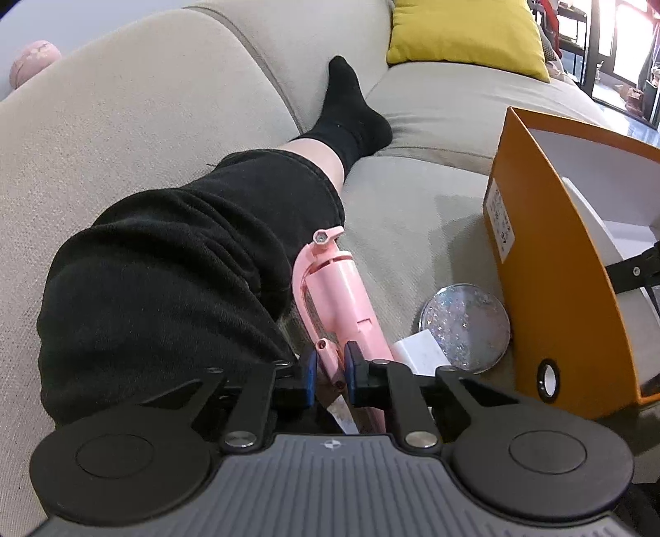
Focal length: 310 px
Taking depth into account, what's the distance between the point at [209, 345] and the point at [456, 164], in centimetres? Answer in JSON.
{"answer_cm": 33.7}
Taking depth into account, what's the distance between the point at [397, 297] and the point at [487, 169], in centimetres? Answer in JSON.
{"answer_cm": 21.3}
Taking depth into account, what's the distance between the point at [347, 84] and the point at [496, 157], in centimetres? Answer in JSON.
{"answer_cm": 30.1}
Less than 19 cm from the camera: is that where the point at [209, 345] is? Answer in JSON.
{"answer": true}
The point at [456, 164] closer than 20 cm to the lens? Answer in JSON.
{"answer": false}
